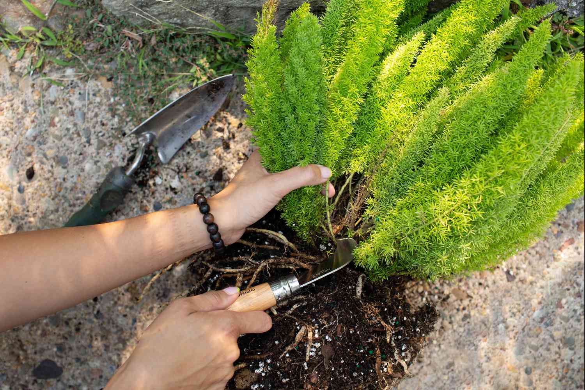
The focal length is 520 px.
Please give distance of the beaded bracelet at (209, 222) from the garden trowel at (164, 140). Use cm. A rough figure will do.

approximately 18 centimeters

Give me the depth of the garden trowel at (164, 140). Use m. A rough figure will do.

approximately 0.64 meters

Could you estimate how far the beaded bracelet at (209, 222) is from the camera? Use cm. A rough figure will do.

approximately 51 centimeters

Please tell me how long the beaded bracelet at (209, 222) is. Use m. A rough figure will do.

approximately 0.07 meters

